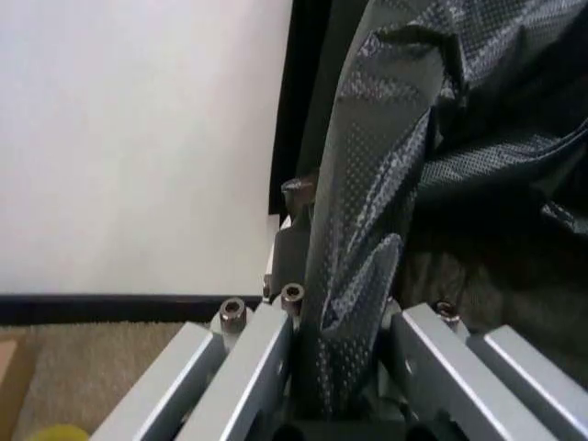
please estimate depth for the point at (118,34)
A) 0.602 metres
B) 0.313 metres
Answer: B)
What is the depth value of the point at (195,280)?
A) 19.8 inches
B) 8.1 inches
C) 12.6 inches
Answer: A)
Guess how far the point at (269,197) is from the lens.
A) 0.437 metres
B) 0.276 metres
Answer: A)
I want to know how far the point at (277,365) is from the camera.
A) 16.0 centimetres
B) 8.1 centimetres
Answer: B)
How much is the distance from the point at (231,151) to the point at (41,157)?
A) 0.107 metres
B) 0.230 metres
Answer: B)
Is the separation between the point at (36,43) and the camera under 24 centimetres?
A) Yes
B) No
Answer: B)
